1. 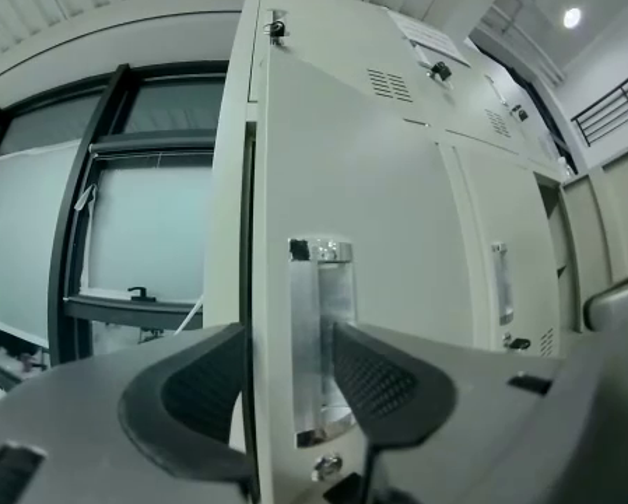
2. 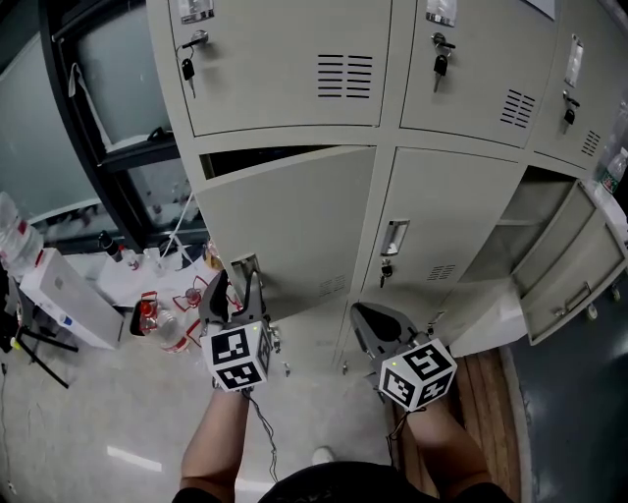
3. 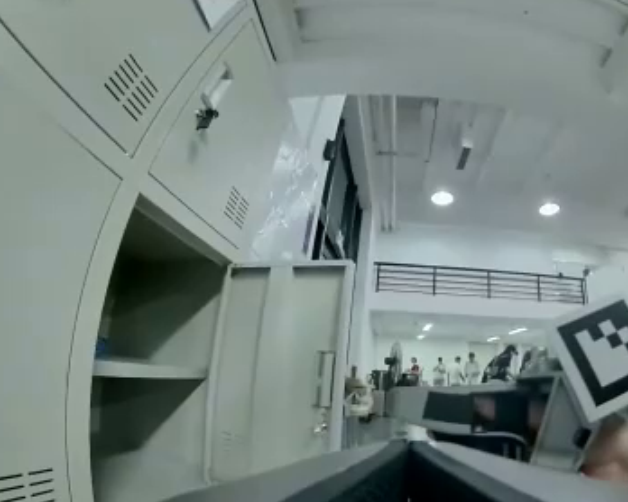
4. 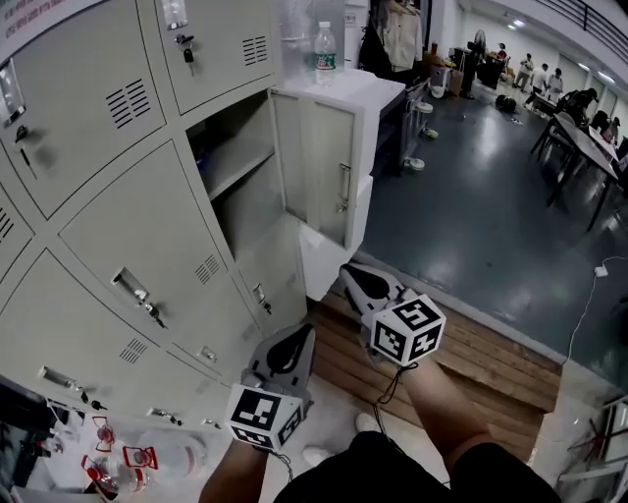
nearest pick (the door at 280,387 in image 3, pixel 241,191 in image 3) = door at 280,387 in image 3
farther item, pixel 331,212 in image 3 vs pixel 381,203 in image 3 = pixel 381,203 in image 3
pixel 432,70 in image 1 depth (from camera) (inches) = 11
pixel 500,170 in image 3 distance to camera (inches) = 184
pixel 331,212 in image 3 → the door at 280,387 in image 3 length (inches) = 150
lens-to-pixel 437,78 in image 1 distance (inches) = 12
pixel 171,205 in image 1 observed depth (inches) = 33
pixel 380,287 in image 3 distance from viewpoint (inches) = 260
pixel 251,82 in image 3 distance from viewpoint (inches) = 23
